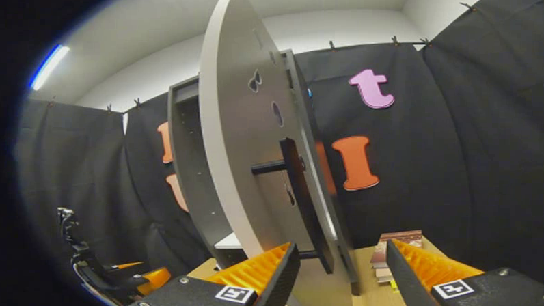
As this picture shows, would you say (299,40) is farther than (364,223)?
Yes

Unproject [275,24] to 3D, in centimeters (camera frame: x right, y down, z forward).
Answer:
(-6.8, -140.5, 178.2)

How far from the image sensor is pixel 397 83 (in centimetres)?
102.0

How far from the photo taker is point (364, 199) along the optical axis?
1028mm

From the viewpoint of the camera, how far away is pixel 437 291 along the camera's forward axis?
0.159 ft

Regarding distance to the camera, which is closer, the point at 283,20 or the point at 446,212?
the point at 446,212

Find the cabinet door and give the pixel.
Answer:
[253, 183]

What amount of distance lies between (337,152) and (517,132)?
36.75 inches

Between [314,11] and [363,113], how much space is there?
1530mm

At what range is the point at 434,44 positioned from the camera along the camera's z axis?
90.6 cm

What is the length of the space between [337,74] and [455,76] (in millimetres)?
692

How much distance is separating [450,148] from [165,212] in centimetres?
179.1

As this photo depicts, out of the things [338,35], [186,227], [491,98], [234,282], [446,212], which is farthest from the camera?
[338,35]

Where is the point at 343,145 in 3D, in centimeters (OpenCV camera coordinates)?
(36.7, -4.4, 107.8)

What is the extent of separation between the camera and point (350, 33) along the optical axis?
63.90 inches

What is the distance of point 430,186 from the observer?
2.997 ft

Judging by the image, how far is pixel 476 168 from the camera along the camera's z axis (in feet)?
2.506

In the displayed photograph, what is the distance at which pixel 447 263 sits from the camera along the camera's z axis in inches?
2.77
